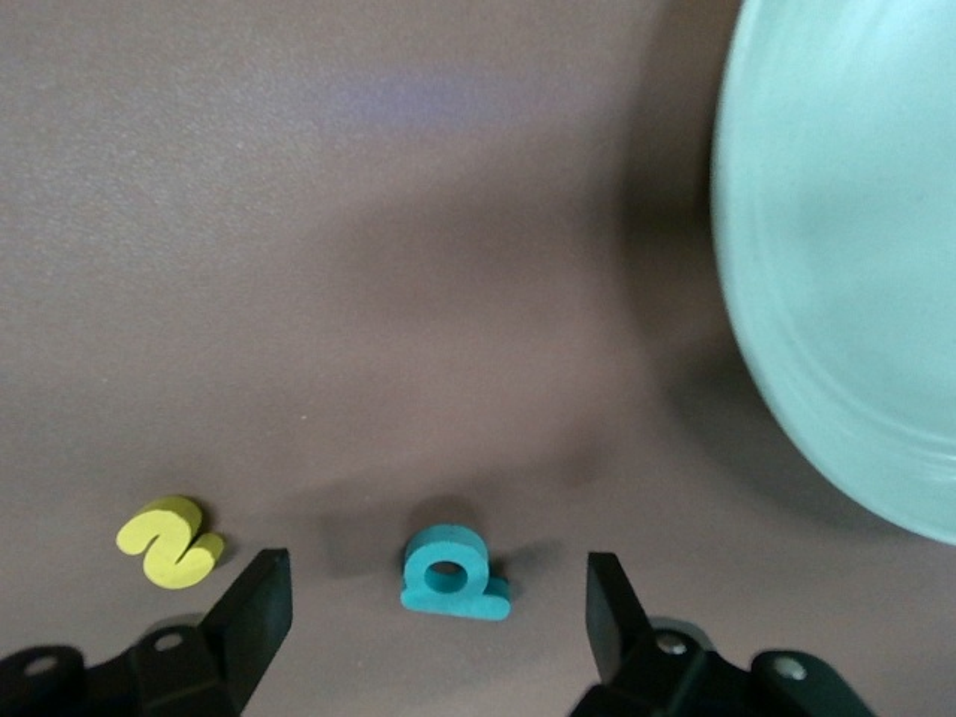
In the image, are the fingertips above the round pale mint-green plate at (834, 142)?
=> no
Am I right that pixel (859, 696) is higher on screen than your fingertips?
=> no
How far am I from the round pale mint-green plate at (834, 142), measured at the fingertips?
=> around 14.8 cm
